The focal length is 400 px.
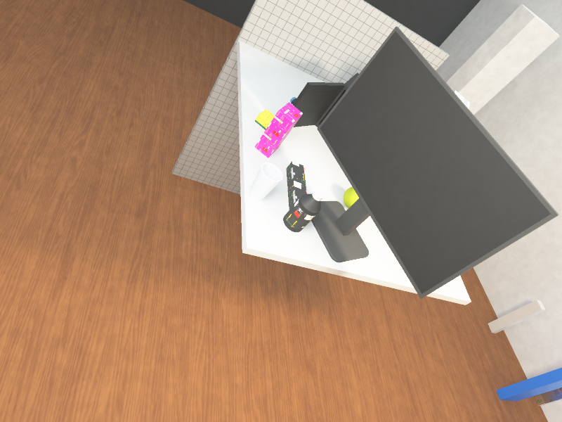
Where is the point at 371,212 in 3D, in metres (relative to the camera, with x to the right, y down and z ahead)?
(0.261, 0.003, 1.145)

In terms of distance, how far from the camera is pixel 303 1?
160.5cm

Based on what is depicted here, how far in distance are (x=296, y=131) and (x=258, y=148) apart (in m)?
0.26

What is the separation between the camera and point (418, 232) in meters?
1.03

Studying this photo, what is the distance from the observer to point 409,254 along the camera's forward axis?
105.6 cm

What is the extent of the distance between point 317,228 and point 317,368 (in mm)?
1086

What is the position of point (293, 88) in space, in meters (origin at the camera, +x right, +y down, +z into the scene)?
(0.053, -0.525, 1.695)

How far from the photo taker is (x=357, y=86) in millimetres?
1160

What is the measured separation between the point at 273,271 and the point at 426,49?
1.35 meters

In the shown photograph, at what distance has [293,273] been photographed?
230.1 centimetres

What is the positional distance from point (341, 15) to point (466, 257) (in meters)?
1.19

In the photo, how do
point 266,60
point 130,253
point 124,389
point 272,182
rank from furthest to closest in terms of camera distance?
point 130,253 → point 266,60 → point 124,389 → point 272,182

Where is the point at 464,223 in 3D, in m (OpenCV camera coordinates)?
(0.433, 0.029, 0.938)

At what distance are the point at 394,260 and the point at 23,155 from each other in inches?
68.64

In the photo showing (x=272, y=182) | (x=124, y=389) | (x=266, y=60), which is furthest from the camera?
(x=266, y=60)

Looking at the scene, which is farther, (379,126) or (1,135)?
(1,135)

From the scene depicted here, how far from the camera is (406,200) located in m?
1.05

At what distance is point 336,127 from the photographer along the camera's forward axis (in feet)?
4.03

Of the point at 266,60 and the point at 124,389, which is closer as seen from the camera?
the point at 124,389

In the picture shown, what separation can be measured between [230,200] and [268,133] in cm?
118.1

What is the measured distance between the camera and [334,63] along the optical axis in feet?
6.00

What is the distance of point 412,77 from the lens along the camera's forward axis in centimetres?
102.3
